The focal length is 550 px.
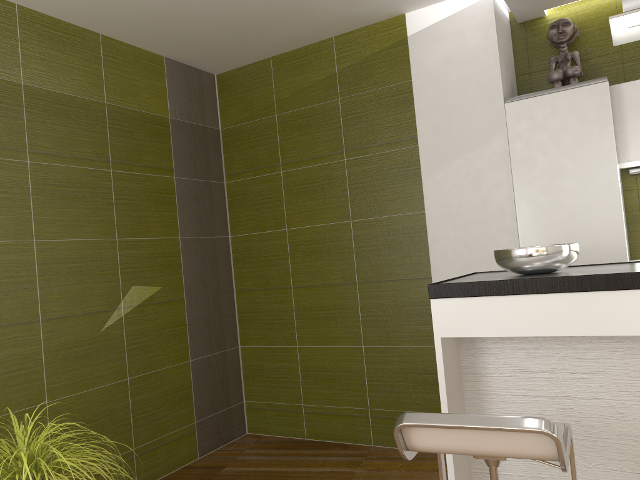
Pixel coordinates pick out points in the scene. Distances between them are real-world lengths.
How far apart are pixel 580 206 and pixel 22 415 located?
308cm

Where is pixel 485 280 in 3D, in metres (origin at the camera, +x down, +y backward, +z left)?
(0.15, -2.04, -0.61)

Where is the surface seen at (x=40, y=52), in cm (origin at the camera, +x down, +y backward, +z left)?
(-102, -302, 152)

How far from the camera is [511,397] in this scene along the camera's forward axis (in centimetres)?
210

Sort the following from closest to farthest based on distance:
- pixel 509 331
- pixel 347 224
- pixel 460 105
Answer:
pixel 509 331, pixel 460 105, pixel 347 224

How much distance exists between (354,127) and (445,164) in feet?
2.23

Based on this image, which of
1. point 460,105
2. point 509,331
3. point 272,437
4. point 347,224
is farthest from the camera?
point 272,437

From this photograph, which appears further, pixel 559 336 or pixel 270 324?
pixel 270 324

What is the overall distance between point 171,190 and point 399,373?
6.35ft

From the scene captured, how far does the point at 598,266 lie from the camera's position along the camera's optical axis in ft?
7.33

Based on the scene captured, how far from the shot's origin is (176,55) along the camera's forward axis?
382 cm

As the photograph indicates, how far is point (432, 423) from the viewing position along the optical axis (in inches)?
53.3

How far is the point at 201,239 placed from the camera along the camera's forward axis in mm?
3962

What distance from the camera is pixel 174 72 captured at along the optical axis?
12.8ft

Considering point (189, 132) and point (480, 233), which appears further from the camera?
point (189, 132)

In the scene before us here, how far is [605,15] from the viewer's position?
3.34 meters

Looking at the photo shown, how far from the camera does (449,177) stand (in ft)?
11.1

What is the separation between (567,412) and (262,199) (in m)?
2.62

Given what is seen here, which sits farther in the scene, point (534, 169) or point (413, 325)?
point (413, 325)

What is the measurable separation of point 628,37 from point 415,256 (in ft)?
5.72

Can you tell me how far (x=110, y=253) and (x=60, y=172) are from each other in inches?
21.4

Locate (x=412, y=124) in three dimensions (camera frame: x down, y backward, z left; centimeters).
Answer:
(-73, -348, -58)

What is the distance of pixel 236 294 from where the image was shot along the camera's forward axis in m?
4.22
